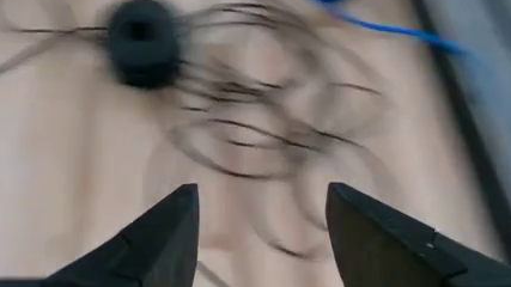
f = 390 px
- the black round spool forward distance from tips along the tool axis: 225mm
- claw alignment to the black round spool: left 81mm / up 20mm
